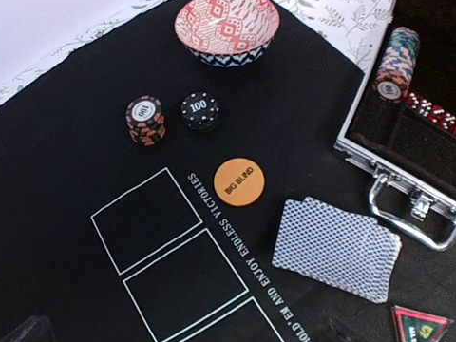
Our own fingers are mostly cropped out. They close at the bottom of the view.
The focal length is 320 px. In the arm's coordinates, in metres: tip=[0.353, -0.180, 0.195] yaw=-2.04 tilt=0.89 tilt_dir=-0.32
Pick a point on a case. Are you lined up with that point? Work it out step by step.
Case: pixel (407, 172)
Where the gripper would land if lowered vertically: (223, 322)
Gap right in the image ≈ 0.180 m
Gap up in the image ≈ 0.112 m
Image right, in the arm's axes = (cos(yaw), sin(yaw)) = (cos(-2.04), sin(-2.04)) = (-0.452, -0.892)
Image up, in the arm's axes = (-sin(yaw), cos(yaw)) = (0.892, -0.452)
Move = gap right × image right + gap up × image up = 0.180 × (-0.452, -0.892) + 0.112 × (0.892, -0.452) = (0.019, -0.211) m
Target = tip + move = (0.353, -0.180) + (0.019, -0.211) = (0.372, -0.391) m
Length of the move = √(0.019² + (-0.211)²) = 0.212 m
Lined up (within 0.02 m)? 0.212 ≥ 0.02, so no
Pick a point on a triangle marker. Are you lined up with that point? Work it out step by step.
Triangle marker: pixel (419, 330)
Where the gripper would land if lowered vertically: (223, 322)
Gap right in the image ≈ 0.181 m
Gap up in the image ≈ -0.030 m
Image right, in the arm's axes = (cos(yaw), sin(yaw)) = (cos(-2.04), sin(-2.04)) = (-0.452, -0.892)
Image up, in the arm's axes = (-sin(yaw), cos(yaw)) = (0.892, -0.452)
Move = gap right × image right + gap up × image up = 0.181 × (-0.452, -0.892) + (-0.030) × (0.892, -0.452) = (-0.109, -0.148) m
Target = tip + move = (0.353, -0.180) + (-0.109, -0.148) = (0.244, -0.328) m
Length of the move = √((-0.109)² + (-0.148)²) = 0.184 m
Lined up (within 0.02 m)? 0.184 ≥ 0.02, so no
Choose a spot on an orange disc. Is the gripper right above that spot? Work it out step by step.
Orange disc: pixel (237, 178)
Where the gripper would land if lowered vertically: (223, 322)
Gap right in the image ≈ 0.019 m
Gap up in the image ≈ 0.134 m
Image right, in the arm's axes = (cos(yaw), sin(yaw)) = (cos(-2.04), sin(-2.04)) = (-0.452, -0.892)
Image up, in the arm's axes = (-sin(yaw), cos(yaw)) = (0.892, -0.452)
Move = gap right × image right + gap up × image up = 0.019 × (-0.452, -0.892) + 0.134 × (0.892, -0.452) = (0.111, -0.078) m
Target = tip + move = (0.353, -0.180) + (0.111, -0.078) = (0.464, -0.258) m
Length of the move = √(0.111² + (-0.078)²) = 0.136 m
Lined up (within 0.02 m)? 0.136 ≥ 0.02, so no
